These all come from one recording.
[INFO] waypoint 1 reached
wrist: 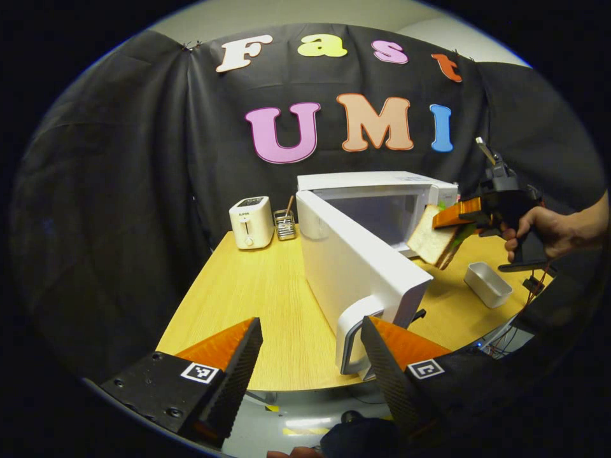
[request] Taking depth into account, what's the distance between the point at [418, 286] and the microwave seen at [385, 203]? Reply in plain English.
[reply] Straight line: 49.4 centimeters.
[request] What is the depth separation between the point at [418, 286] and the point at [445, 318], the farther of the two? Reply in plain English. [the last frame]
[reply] Approximately 17.9 centimeters.
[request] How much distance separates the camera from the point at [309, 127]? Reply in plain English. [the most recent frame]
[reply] The depth is 71.9 centimeters.
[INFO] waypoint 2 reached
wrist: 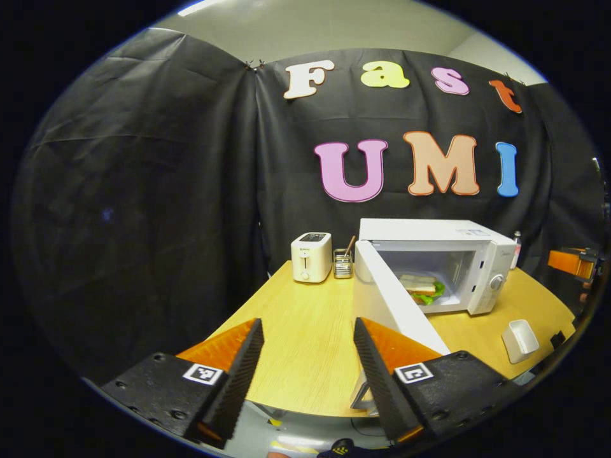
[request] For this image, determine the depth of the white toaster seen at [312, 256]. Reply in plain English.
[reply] Its depth is about 65.2 centimeters.
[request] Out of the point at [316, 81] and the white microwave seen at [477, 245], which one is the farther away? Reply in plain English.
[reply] I'd go with the point at [316, 81].
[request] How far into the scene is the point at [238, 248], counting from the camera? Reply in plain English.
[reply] 81.6 centimeters or so.
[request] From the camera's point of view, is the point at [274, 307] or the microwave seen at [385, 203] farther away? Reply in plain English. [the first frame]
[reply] The microwave seen at [385, 203] sits farther back.
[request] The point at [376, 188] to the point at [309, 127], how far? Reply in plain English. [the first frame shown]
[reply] About 49.6 centimeters.
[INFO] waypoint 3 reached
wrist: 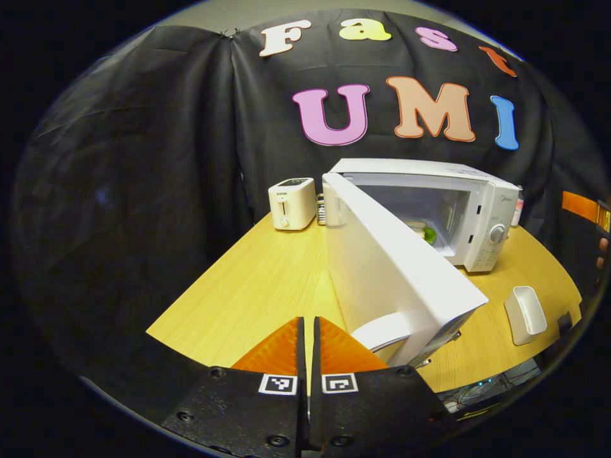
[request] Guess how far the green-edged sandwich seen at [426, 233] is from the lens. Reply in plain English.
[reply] Around 39.2 centimeters.
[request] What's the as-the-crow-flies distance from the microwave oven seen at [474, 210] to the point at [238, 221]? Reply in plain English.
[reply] About 87.5 centimeters.
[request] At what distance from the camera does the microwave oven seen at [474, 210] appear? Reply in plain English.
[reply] About 29.8 centimeters from the camera.
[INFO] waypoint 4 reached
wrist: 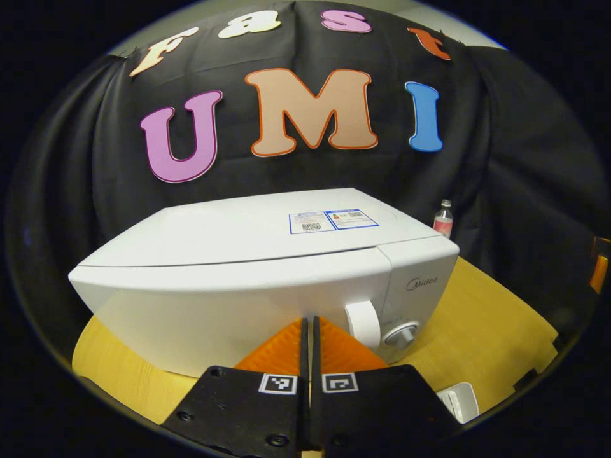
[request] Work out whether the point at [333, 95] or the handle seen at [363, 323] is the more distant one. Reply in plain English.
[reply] The point at [333, 95] is further away.
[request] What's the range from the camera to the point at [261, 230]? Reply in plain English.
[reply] Looks like 18.3 centimeters.
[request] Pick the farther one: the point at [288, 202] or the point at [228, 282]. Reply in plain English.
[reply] The point at [288, 202].
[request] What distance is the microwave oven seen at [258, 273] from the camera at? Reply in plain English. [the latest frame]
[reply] 12.1 centimeters, roughly.
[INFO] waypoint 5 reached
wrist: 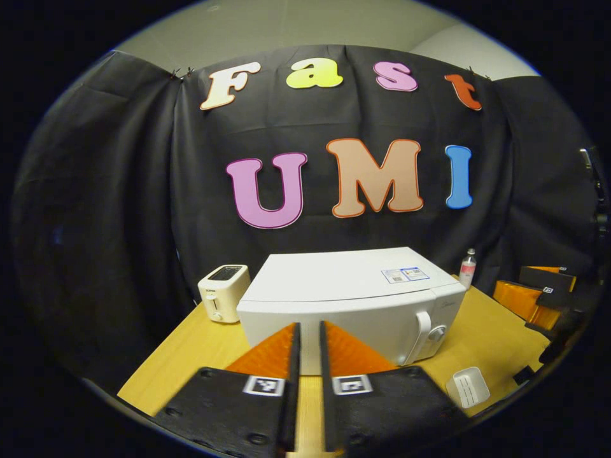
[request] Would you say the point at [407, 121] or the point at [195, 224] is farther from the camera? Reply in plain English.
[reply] The point at [195, 224], it's more distant.
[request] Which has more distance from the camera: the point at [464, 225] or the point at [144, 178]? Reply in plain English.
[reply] The point at [464, 225] is farther.
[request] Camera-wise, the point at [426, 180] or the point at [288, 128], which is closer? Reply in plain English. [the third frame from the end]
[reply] The point at [426, 180] sits closer.
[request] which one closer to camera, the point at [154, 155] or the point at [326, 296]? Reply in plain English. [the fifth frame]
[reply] Should be the point at [326, 296].
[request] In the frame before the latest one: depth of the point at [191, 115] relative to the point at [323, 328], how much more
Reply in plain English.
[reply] 30.0 centimeters farther.
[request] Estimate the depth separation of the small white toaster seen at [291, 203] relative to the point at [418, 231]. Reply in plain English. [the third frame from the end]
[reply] By about 21.1 centimeters.
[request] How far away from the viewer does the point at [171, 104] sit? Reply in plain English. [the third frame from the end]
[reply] I'd say 44.5 centimeters.
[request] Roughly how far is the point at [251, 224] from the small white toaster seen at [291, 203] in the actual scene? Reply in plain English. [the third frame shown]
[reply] roughly 41.6 centimeters
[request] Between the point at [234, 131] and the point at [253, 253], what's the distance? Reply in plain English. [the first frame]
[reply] Just about 57.3 centimeters.
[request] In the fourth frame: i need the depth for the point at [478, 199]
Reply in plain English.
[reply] About 58.0 centimeters.
